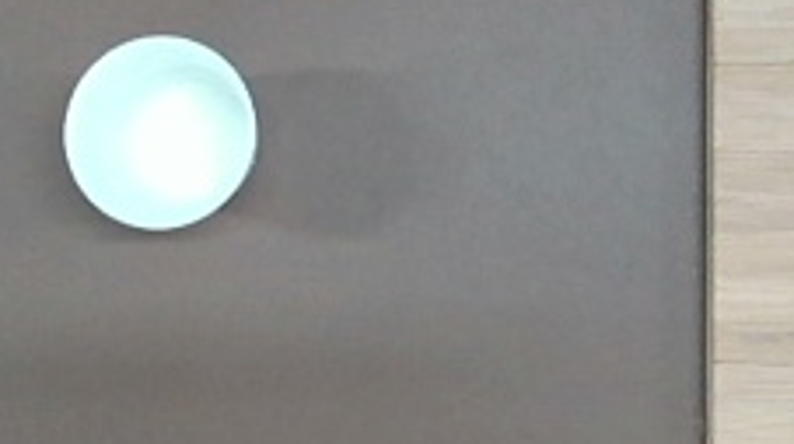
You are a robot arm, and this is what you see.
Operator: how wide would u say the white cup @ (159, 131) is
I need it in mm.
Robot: Width-wise, the white cup @ (159, 131) comes in at 77 millimeters.
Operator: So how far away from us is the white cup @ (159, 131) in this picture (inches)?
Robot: The distance between the lens and the white cup @ (159, 131) is 22.3 inches.
